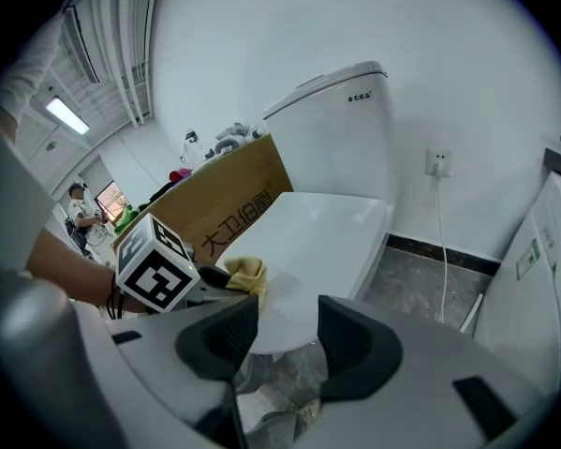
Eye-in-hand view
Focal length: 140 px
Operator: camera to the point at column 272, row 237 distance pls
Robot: About 38.4 centimetres from the camera.
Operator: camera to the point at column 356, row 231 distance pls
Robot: About 26.7 centimetres from the camera.
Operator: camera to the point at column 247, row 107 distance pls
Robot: About 65.9 centimetres from the camera.
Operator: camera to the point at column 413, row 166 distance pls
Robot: About 34.7 centimetres from the camera.
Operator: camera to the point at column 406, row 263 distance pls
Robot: About 51.1 centimetres from the camera.
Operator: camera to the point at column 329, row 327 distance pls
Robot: About 7.7 centimetres from the camera.
